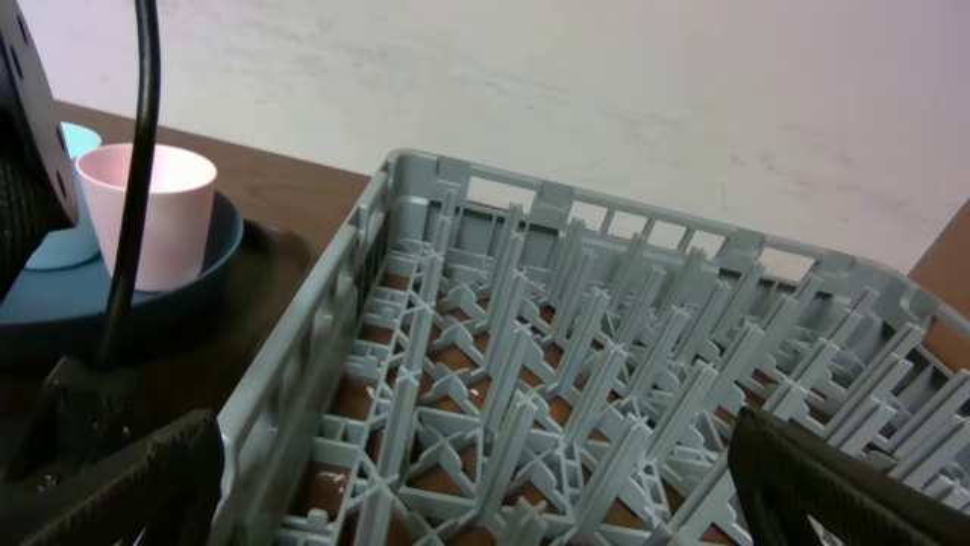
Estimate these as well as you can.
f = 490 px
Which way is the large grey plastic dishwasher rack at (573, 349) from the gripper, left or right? right
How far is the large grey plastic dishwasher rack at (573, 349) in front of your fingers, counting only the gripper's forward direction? 21.8 centimeters
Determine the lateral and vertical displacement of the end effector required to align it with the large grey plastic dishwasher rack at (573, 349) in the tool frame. 6.3 centimeters right, 12.1 centimeters down
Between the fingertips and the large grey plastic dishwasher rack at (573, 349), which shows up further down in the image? the fingertips
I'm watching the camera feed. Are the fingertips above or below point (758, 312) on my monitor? below
